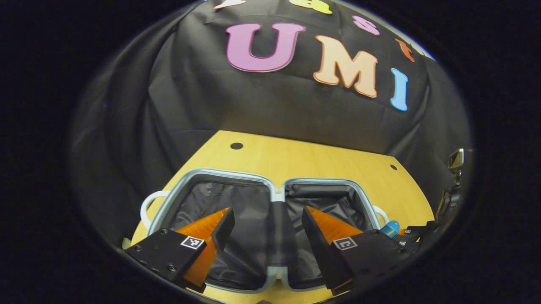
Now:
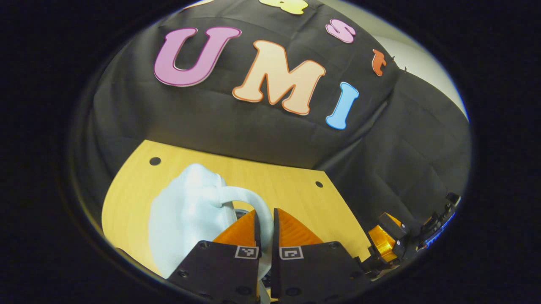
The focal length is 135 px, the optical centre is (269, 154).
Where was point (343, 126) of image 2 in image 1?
[405, 107]
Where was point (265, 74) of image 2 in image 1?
[335, 62]
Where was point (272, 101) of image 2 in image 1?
[347, 84]
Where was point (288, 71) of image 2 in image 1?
[351, 59]
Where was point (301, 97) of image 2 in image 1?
[367, 81]
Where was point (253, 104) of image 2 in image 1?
[331, 87]
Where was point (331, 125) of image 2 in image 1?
[396, 107]
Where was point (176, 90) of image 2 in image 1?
[257, 76]
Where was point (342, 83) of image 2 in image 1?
[392, 69]
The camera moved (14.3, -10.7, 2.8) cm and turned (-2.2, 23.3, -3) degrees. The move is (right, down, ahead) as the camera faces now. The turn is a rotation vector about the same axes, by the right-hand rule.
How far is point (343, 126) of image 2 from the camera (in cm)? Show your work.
Same point in image 1: (405, 107)
Lens distortion: too large to triangulate
Depth ≈ 70.8 cm
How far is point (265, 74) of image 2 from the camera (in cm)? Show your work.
Same point in image 1: (335, 62)
Lens distortion: too large to triangulate
Depth ≈ 42.5 cm
